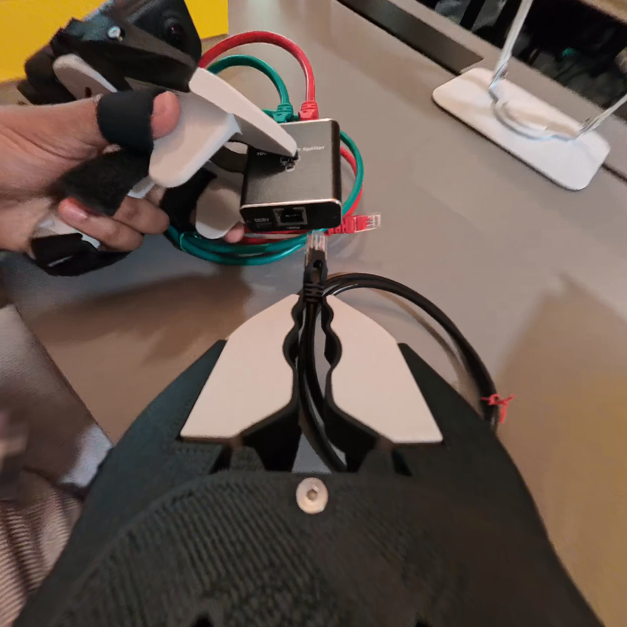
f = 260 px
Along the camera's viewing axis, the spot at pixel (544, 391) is 7.7 inches out.
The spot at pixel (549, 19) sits 55.3 inches from the camera.
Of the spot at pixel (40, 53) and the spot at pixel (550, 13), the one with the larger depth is the spot at pixel (550, 13).
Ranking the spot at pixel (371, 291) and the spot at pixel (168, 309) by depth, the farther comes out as the spot at pixel (371, 291).
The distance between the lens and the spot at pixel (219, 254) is 7.5 inches.
